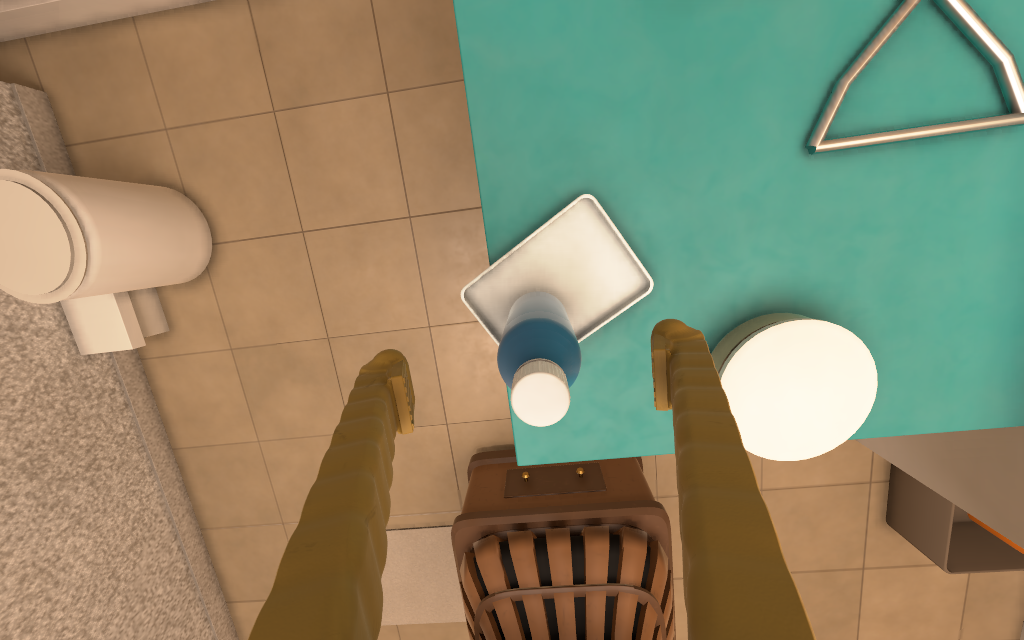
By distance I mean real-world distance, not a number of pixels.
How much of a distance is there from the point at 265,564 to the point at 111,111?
59.45 inches

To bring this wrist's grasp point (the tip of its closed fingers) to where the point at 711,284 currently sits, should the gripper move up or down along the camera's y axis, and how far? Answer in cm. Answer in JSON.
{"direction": "up", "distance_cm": 5.8}

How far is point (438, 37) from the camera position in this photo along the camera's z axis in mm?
977

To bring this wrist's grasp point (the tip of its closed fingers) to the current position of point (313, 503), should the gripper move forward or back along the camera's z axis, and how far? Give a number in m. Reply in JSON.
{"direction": "back", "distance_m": 0.128}

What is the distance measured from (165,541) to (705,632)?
70.59 inches

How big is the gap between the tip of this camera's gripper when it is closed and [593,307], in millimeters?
130

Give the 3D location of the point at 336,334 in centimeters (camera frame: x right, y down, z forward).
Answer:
(-53.6, 4.4, 117.2)

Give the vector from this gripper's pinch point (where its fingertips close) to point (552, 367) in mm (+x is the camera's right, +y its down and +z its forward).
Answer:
(9, -5, -47)

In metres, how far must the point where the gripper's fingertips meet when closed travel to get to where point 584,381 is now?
0.142

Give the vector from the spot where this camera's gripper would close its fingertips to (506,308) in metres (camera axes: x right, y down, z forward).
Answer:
(-0.015, -0.038, 0.113)

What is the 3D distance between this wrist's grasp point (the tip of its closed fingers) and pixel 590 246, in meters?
0.144

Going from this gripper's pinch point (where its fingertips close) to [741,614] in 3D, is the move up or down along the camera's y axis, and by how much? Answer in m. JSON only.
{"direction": "down", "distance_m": 0.020}

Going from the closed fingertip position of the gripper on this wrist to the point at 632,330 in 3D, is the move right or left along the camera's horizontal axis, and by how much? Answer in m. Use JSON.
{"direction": "right", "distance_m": 0.098}

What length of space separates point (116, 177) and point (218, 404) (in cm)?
72.3

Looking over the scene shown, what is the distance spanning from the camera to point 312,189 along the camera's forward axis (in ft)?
3.542

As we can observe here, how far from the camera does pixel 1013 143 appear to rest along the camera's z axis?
29.6cm

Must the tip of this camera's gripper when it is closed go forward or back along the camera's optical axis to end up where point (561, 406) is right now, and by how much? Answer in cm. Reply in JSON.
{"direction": "back", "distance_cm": 5.3}

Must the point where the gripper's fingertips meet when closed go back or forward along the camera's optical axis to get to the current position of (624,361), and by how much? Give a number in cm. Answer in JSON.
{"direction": "forward", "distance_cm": 12.0}

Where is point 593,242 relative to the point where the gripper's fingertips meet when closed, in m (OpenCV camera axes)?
(0.059, -0.094, 0.095)

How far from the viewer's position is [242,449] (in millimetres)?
1282
